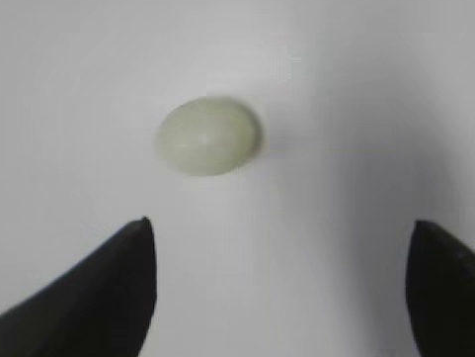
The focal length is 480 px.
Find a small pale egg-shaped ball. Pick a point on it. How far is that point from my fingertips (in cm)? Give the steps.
Where the fingertips would meet: pixel (281, 261), depth ≈ 12.0 cm
Small pale egg-shaped ball: pixel (207, 136), depth ≈ 27.2 cm
Ahead = object depth - fingertip depth = 27.2 - 12.0 = 15.2 cm
Right of the fingertips ≈ -3.9 cm
Down from the fingertips ≈ -2.8 cm
Straight-line distance = √(ahead² + right² + down²) = √(15.2² + (-3.9)² + (-2.8)²) = 15.9 cm
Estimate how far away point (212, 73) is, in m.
0.313
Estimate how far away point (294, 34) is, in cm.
30.7
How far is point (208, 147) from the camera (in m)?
0.274
